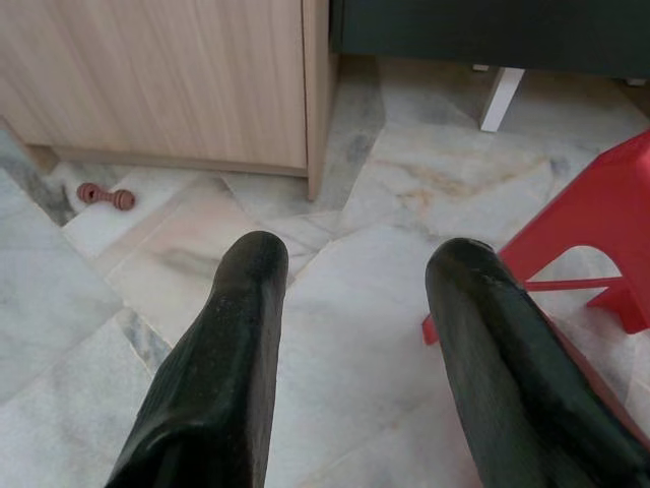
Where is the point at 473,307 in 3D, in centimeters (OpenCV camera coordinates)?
(2.7, 1.1, 7.6)

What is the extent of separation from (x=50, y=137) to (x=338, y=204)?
21.90 inches

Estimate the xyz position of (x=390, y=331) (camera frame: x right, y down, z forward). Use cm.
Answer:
(10.3, 14.3, 68.7)

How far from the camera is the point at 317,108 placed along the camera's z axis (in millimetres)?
678

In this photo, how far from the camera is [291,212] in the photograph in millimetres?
816

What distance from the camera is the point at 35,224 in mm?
786

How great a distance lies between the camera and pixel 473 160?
0.907 meters

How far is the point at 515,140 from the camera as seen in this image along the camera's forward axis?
3.098 feet

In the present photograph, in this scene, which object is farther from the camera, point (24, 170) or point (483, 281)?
point (24, 170)

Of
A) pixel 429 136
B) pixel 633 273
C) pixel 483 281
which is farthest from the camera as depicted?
pixel 429 136

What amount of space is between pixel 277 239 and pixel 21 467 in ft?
2.282

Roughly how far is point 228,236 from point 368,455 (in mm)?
446

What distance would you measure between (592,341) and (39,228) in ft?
3.328

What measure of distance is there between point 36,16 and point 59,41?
36mm

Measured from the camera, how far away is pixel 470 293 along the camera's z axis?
0.078m

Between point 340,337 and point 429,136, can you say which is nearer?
point 340,337

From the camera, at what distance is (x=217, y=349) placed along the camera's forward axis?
2.40 inches

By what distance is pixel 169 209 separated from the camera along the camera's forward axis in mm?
812

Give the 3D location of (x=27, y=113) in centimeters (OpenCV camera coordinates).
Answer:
(-52.6, -23.2, 71.7)

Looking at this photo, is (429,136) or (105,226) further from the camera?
(429,136)

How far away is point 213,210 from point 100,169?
27.4 centimetres

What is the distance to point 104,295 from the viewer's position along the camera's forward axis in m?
0.710

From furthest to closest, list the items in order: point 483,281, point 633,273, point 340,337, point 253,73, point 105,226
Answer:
point 105,226
point 340,337
point 253,73
point 633,273
point 483,281
